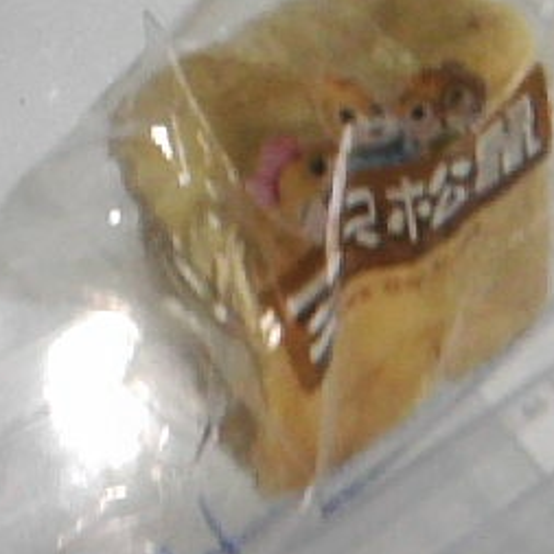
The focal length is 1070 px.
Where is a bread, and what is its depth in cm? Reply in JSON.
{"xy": [336, 167], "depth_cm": 15.7}
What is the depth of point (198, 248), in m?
0.165
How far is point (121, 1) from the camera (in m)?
0.423
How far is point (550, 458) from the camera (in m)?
0.345
